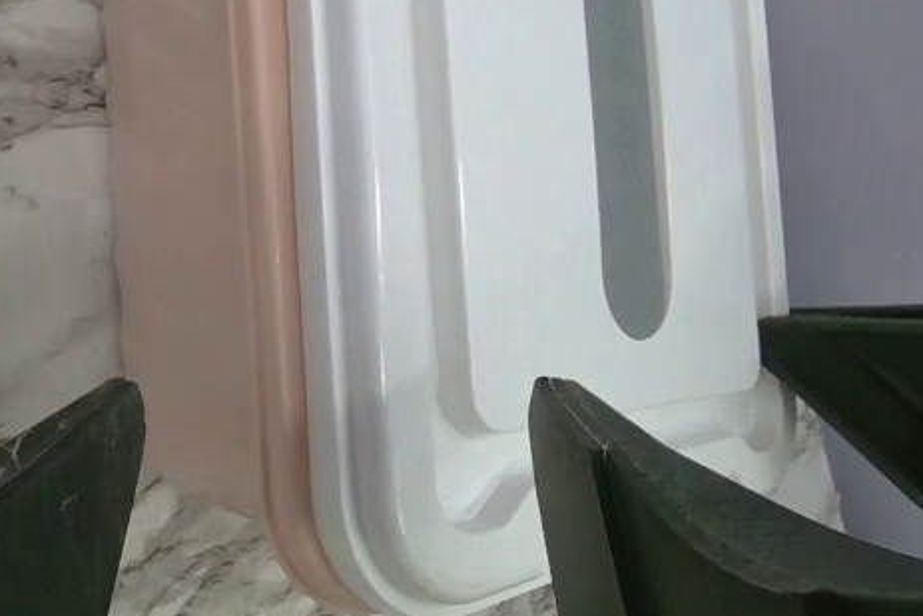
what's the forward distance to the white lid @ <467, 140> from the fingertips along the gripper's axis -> 3.3 in
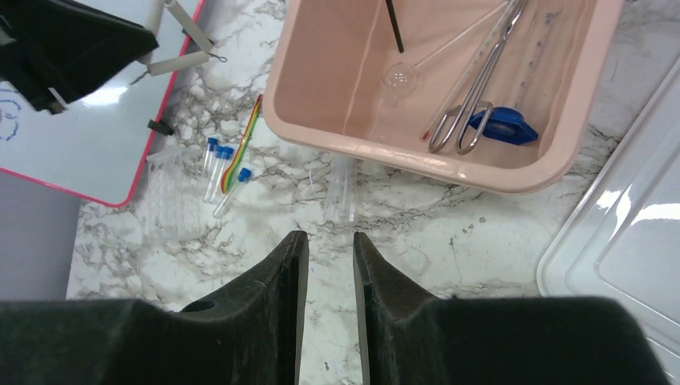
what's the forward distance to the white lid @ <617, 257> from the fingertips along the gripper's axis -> 2.0 in
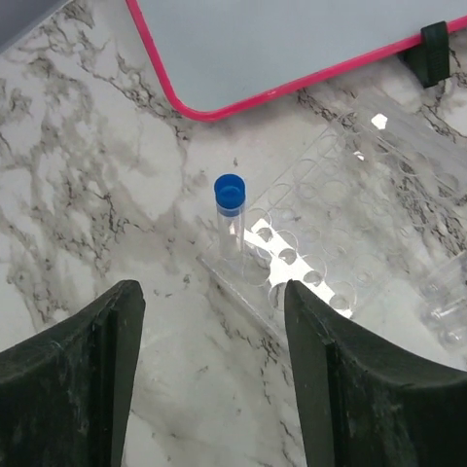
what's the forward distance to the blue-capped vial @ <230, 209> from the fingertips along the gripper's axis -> 1.5 in
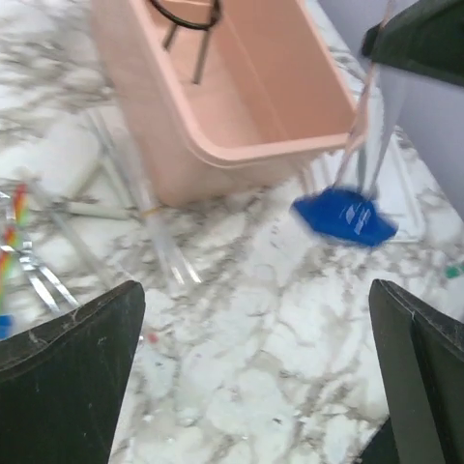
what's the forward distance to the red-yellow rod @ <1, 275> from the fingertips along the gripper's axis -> 4.5 in
